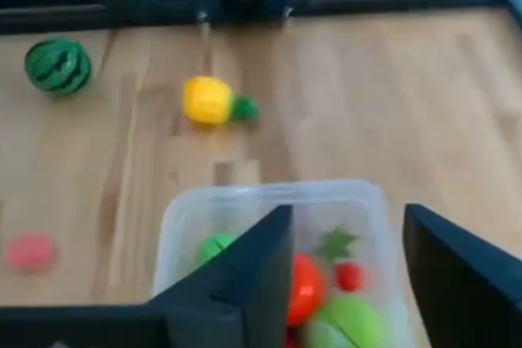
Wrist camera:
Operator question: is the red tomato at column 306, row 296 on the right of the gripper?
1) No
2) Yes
1
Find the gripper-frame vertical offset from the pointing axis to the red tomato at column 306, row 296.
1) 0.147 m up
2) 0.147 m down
2
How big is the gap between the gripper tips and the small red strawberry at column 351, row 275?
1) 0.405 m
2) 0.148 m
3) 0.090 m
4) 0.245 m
4
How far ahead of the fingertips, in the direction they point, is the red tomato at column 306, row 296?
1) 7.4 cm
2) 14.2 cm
2
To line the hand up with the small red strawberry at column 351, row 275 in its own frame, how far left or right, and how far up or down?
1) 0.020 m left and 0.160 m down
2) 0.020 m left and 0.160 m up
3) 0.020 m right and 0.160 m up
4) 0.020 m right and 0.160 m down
4
